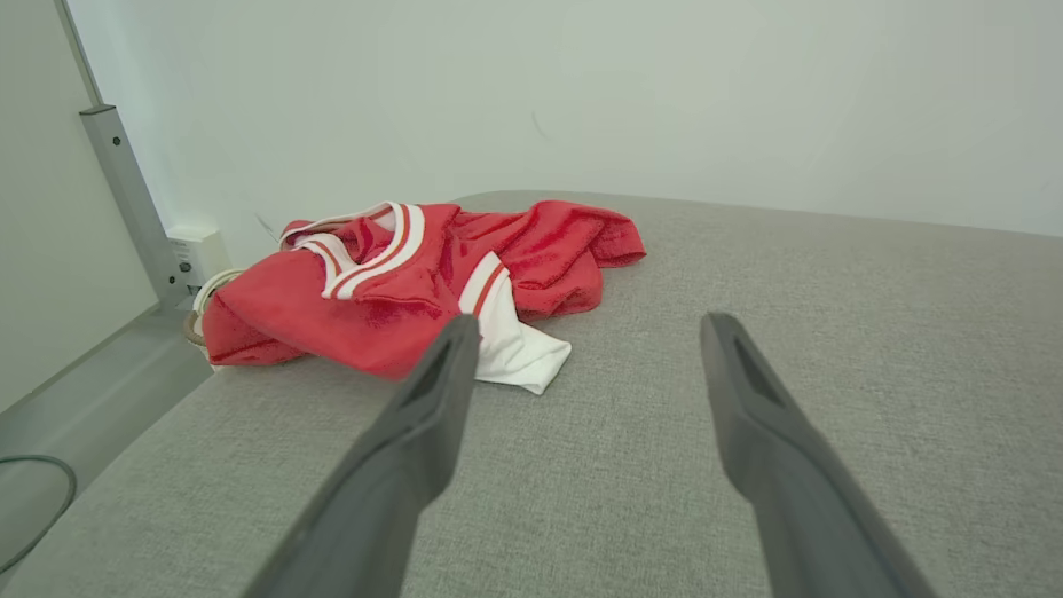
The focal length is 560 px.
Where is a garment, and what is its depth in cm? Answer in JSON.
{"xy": [376, 273], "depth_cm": 26.9}
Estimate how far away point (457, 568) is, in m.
0.20
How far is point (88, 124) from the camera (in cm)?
69.9
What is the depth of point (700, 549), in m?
0.20
